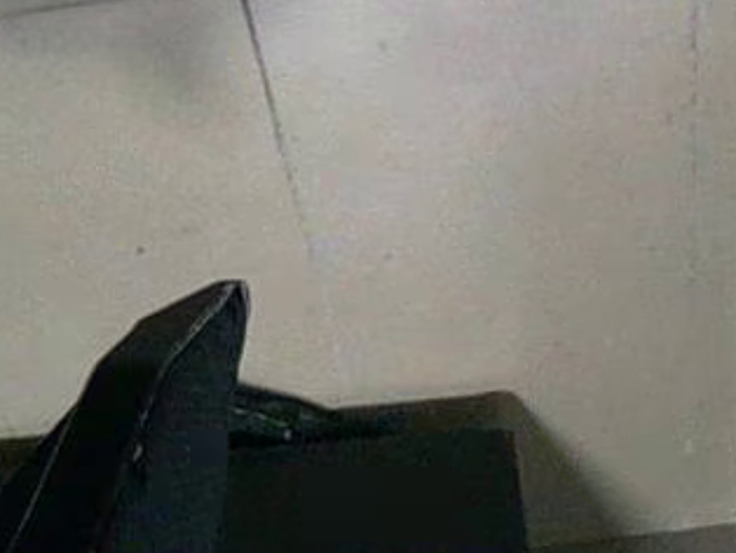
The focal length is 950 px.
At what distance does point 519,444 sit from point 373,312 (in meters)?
0.175

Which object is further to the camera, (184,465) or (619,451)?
(619,451)

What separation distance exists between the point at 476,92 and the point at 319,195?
131 millimetres

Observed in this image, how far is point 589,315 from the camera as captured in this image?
0.709m

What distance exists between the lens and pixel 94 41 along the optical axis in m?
0.613

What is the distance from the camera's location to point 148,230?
68.2 centimetres

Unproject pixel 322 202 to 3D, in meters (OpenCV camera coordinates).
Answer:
(-0.031, -0.052, 0.666)

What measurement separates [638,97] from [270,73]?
0.804 ft

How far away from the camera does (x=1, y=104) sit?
2.086 ft

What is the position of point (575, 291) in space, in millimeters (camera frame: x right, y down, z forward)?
(154, 11, 698)

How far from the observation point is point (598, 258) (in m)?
0.683

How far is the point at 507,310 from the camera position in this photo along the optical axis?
0.707 m

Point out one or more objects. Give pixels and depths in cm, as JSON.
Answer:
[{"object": "tiled floor", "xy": [479, 87], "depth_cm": 61.7}]

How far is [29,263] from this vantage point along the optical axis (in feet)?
2.290

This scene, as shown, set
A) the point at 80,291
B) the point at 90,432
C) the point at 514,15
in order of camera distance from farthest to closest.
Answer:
the point at 80,291
the point at 514,15
the point at 90,432

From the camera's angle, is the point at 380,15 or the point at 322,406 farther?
the point at 322,406

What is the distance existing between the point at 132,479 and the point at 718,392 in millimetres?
737

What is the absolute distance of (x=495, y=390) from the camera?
2.455 feet
